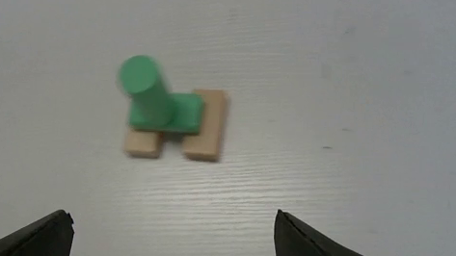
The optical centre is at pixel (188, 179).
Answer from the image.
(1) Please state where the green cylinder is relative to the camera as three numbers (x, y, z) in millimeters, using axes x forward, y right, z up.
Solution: (254, -31, 66)
